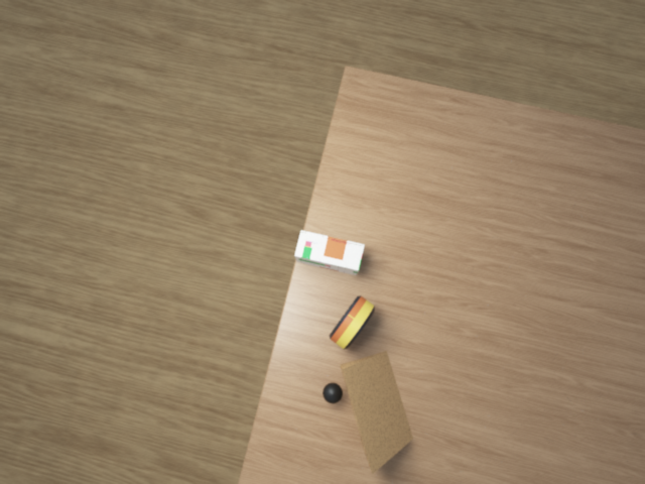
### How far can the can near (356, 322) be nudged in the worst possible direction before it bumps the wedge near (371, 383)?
2.3 centimetres

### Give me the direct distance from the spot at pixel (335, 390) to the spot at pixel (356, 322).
12.2 centimetres

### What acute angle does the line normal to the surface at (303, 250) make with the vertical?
0 deg

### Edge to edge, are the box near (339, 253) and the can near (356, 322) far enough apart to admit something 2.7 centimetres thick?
Yes

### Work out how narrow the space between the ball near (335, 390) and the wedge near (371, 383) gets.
0.8 centimetres

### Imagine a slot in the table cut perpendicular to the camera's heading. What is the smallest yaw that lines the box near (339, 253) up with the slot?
13 deg

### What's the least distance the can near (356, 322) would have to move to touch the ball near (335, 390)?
5.8 centimetres

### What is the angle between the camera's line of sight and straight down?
12 deg

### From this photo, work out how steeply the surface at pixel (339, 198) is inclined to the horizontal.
0 deg

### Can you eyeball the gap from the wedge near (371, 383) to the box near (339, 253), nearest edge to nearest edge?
13.5 centimetres

